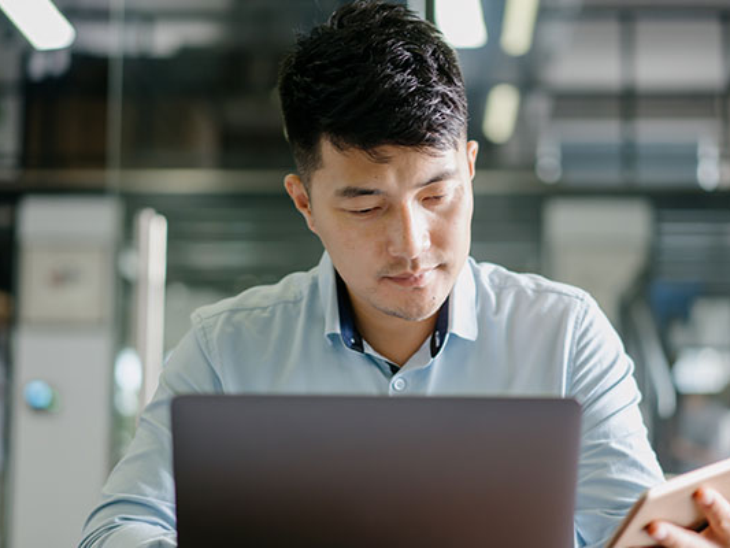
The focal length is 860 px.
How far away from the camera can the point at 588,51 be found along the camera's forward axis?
322 cm

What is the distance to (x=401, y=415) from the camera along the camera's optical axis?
80 cm

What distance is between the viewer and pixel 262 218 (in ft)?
10.2

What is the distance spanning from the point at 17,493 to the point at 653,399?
93.7 inches

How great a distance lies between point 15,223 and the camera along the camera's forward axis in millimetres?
3420

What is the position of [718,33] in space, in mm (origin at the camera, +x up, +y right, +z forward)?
(916, 1347, 3266)

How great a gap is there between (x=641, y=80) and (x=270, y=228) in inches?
58.1

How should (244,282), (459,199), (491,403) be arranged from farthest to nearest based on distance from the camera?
(244,282) > (459,199) > (491,403)

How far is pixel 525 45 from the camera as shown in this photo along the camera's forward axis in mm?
3078

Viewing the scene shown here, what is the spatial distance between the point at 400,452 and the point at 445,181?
0.50 m

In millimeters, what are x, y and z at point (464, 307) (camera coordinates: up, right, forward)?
(-54, 160, 1372)

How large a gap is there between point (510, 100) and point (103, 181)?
1.58 m

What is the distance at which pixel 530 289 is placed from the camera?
1429 mm

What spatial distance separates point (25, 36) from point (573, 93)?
2036 millimetres

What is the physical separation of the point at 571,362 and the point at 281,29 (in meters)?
2.25

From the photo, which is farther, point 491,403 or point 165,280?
point 165,280

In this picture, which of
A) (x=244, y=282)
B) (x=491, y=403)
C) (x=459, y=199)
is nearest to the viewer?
(x=491, y=403)

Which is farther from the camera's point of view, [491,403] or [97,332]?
[97,332]

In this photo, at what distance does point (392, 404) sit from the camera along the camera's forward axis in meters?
0.80

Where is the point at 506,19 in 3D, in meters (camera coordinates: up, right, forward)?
(0.86, 0.48, 2.90)

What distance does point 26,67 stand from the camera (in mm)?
3424

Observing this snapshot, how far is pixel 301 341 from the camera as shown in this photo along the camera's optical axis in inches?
56.7
